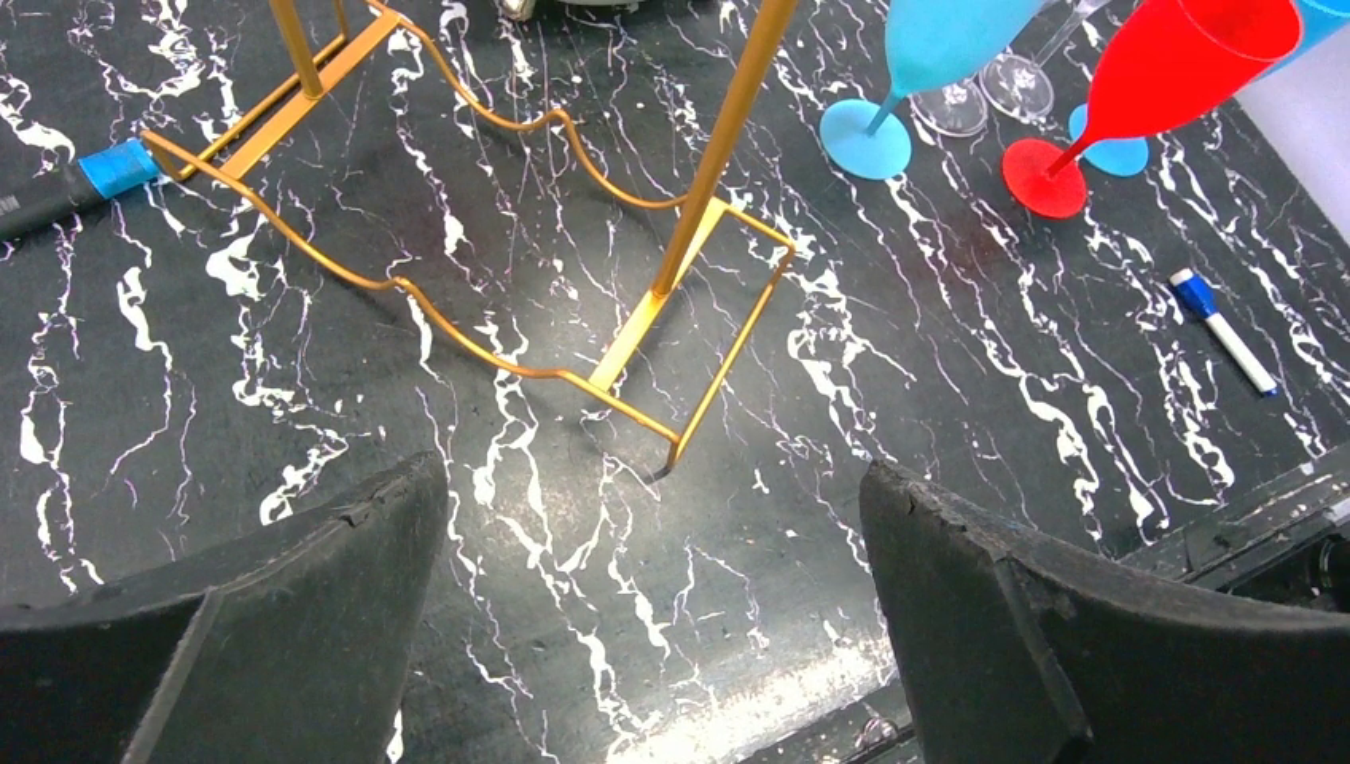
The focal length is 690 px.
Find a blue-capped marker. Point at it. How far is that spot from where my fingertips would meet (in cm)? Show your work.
Where the fingertips would meet: pixel (651, 471), depth ~ 14.9 cm
Blue-capped marker: pixel (1193, 290), depth ~ 52.3 cm
Ahead = object depth - fingertip depth = 52.3 - 14.9 = 37.4 cm
Right of the fingertips ~ 41.1 cm
Down from the fingertips ~ -9.3 cm
Total distance = sqrt(ahead**2 + right**2 + down**2) = sqrt(37.4**2 + 41.1**2 + (-9.3)**2) = 56.3 cm
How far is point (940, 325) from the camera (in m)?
0.479
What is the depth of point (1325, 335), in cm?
54.9
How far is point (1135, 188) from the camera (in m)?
0.566
